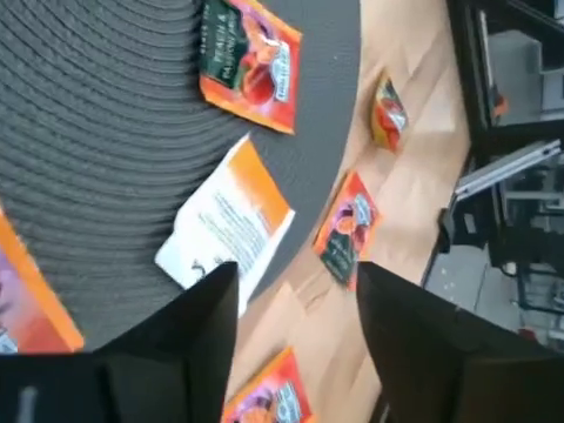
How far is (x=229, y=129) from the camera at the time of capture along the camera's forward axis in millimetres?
195

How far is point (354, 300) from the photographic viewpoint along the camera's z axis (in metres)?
0.312

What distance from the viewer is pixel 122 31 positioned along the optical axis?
0.148 metres

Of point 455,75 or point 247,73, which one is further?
point 455,75

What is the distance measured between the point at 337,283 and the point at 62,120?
0.217 m

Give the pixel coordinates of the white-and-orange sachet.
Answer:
(227,227)

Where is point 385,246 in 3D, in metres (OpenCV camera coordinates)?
(0.096, 0.032, 0.357)

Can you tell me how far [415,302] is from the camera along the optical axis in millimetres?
77

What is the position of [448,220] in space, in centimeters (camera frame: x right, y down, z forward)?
(20.9, 1.1, 48.8)

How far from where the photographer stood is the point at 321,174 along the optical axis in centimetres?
26.5

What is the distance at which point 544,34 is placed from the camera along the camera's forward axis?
1.489 ft

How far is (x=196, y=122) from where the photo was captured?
17.8cm

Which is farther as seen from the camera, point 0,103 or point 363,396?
point 363,396

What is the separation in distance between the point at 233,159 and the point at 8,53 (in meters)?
0.098

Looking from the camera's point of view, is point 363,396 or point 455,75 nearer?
point 363,396

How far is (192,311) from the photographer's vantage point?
0.073 m

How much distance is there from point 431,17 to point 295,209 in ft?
1.091

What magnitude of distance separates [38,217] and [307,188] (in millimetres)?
162
